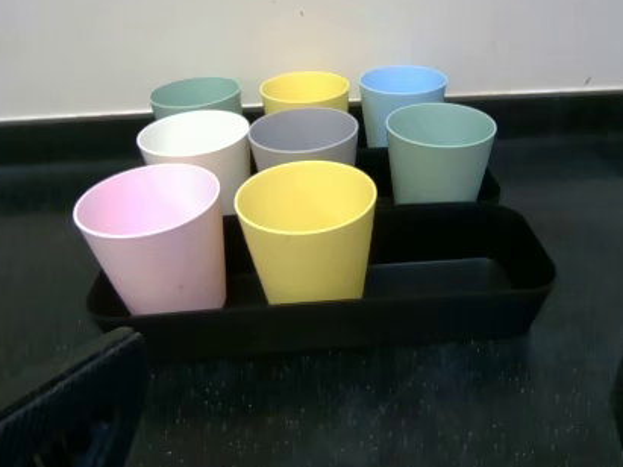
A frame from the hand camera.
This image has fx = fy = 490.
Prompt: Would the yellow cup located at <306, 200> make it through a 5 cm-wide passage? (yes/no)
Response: No.

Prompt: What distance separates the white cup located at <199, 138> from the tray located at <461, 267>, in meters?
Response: That's roughly 0.213 m.

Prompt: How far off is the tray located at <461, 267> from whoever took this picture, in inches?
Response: The tray located at <461, 267> sits about 13.6 in away.

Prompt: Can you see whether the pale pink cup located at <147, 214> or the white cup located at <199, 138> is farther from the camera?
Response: The white cup is farther.

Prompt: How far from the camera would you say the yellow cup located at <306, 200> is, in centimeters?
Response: Depth: 30.5 cm.

